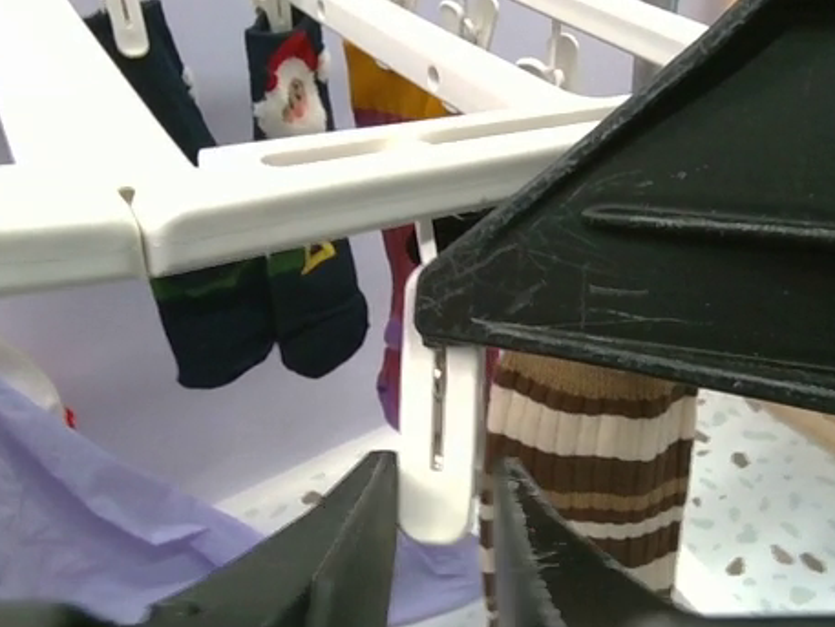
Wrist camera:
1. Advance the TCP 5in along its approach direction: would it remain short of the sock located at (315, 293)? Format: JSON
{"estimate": true}
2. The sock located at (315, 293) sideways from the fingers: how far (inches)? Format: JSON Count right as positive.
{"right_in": -3.7}
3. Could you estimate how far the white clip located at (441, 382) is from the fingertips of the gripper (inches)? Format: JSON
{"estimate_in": 1.0}
